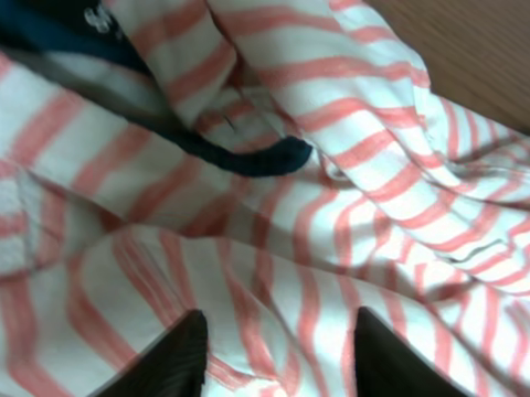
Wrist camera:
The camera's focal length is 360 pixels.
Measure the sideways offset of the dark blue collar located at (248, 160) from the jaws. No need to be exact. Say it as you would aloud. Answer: Left: nine millimetres
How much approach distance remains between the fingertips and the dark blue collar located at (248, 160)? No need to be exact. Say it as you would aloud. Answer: Seventy-six millimetres
